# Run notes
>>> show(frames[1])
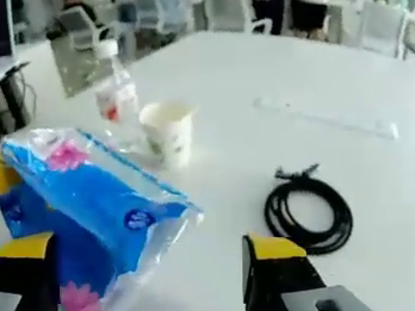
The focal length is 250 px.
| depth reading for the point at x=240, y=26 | 82.0 in |
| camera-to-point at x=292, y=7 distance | 84.4 in |
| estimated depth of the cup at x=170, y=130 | 12.0 in |
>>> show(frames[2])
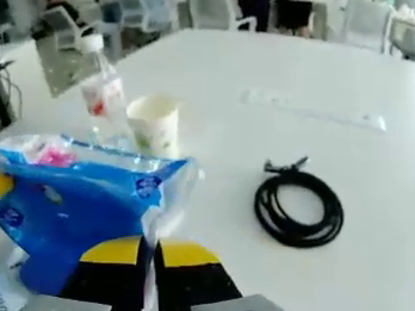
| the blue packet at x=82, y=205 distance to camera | 5.1 in |
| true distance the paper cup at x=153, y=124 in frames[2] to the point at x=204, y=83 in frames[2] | 11.3 in |
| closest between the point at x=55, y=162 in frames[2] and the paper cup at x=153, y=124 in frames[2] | the point at x=55, y=162 in frames[2] |
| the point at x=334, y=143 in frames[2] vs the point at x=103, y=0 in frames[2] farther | the point at x=103, y=0 in frames[2] |
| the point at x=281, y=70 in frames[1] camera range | 24.3 in |
